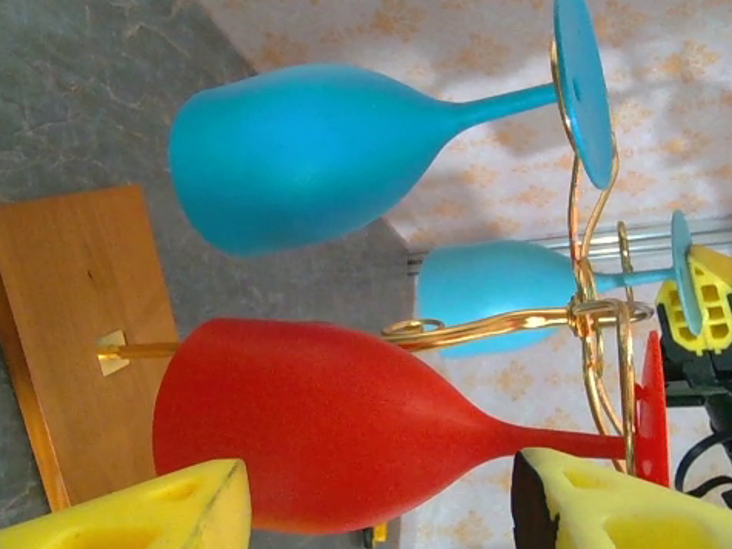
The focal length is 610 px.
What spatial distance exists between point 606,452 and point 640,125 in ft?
1.877

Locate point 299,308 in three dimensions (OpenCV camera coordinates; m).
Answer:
(-0.073, 0.037, 0.662)

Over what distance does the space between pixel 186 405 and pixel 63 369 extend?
0.643 ft

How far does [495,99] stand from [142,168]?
32.9cm

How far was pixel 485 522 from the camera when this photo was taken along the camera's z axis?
0.842m

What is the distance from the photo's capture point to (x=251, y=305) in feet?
1.907

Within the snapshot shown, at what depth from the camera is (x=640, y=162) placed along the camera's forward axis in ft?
2.393

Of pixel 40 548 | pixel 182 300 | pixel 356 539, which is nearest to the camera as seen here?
pixel 40 548

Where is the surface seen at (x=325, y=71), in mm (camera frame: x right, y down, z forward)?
(-17, -83, 246)

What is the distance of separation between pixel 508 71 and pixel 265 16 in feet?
0.808

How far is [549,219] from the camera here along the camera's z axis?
881mm

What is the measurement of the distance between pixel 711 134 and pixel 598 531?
0.727 metres

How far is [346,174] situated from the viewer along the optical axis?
24.1 cm

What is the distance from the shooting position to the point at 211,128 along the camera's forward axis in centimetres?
25.1

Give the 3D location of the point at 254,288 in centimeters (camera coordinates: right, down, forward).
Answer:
(-10.8, 1.3, 58.9)

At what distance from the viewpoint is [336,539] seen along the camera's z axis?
0.691m

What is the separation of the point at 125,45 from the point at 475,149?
1.383 feet

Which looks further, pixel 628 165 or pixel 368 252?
pixel 368 252

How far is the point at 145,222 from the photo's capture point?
1.430ft

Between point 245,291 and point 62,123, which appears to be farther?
point 245,291

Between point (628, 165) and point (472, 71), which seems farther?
point (628, 165)

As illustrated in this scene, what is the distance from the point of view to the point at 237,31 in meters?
0.582

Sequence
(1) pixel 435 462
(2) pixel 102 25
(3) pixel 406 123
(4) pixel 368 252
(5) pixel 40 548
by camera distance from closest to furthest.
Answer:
(5) pixel 40 548
(1) pixel 435 462
(3) pixel 406 123
(2) pixel 102 25
(4) pixel 368 252
